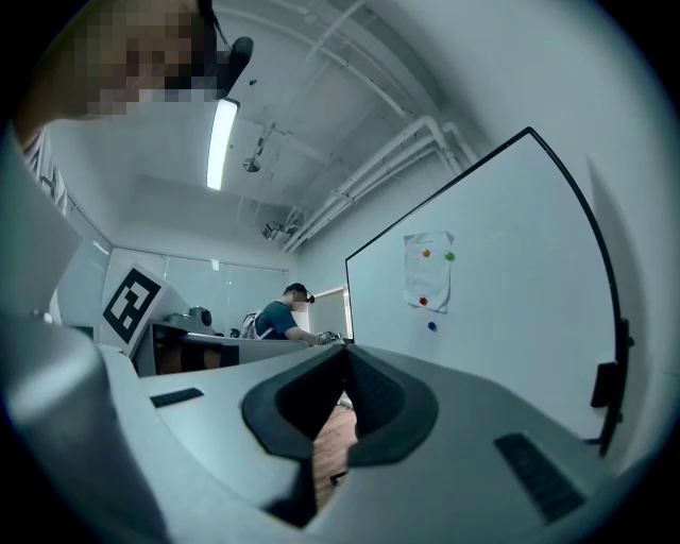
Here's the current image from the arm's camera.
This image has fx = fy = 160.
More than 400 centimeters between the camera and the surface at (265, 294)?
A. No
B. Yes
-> A.
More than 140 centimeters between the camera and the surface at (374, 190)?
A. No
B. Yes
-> B.
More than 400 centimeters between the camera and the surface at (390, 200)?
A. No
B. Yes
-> A.
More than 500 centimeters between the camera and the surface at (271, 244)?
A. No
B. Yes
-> A.
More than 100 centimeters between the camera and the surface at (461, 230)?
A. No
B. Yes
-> A.
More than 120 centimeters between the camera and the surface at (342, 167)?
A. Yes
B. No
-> A.
